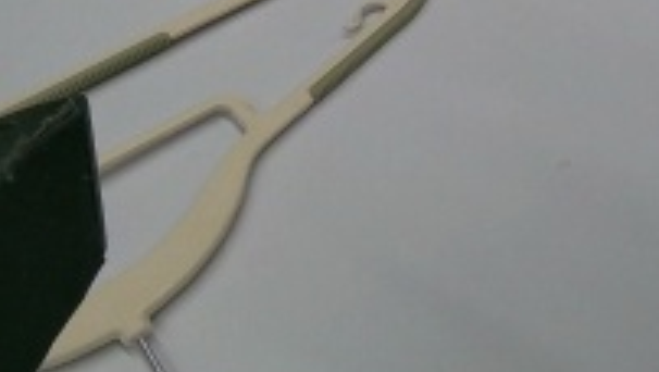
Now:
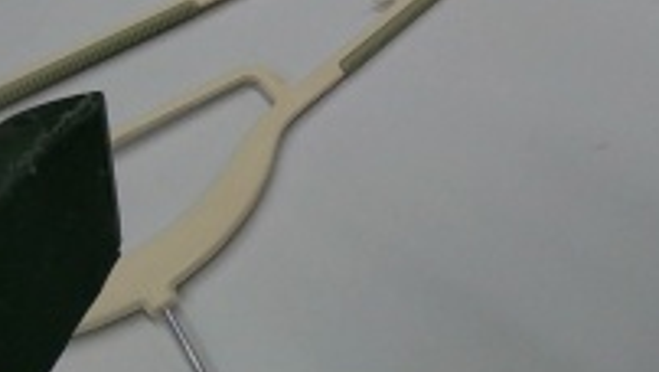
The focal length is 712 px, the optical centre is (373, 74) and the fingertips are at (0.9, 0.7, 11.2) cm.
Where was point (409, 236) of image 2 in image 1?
[381, 258]
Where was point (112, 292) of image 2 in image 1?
[85, 321]
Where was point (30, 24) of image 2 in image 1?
[4, 61]
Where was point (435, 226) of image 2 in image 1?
[407, 247]
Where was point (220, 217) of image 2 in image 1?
[193, 245]
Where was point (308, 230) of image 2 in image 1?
[281, 255]
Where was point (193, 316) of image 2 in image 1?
[167, 345]
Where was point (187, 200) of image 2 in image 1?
[161, 230]
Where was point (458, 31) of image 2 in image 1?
[426, 54]
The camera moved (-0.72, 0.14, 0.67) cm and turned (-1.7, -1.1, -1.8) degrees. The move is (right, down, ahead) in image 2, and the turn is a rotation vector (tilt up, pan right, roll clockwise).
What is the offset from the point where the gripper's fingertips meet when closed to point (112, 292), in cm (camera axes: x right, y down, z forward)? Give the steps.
Same point in image 1: (85, 321)
Lens distortion: small, but the parallax is too slight for a reliable depth
Depth by eye ≈ 21.3 cm
Right of the camera = (x − centre x) × depth / focal length = (112 − 373) × 21.3 / 712 = -7.8 cm
Down from the camera = (y − centre y) × depth / focal length = (292 − 74) × 21.3 / 712 = 6.5 cm
Offset = (right, down, depth) − fingertips = (-7.8, 6.5, 21.3) − (0.9, 0.7, 11.2) = (-8.7, 5.8, 10.1) cm
Between the fingers? no
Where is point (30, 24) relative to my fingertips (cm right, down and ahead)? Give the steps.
Same point in image 1: (4, 61)
Lens distortion: small
With the camera's turn undone = (4, 61) rotated by (1.7, 1.1, 1.8) degrees = (22, 29)
Parallax in x = 22 − 30 = -8 px, too small to triangulate
Depth by eye ≈ 31.8 cm
Right of the camera = (x − centre x) × depth / focal length = (30 − 373) × 31.8 / 712 = -15.3 cm
Down from the camera = (y − centre y) × depth / focal length = (24 − 74) × 31.8 / 712 = -2.2 cm
Offset = (right, down, depth) − fingertips = (-15.3, -2.2, 31.8) − (0.9, 0.7, 11.2) = (-16.2, -2.9, 20.6) cm
Between the fingers? no
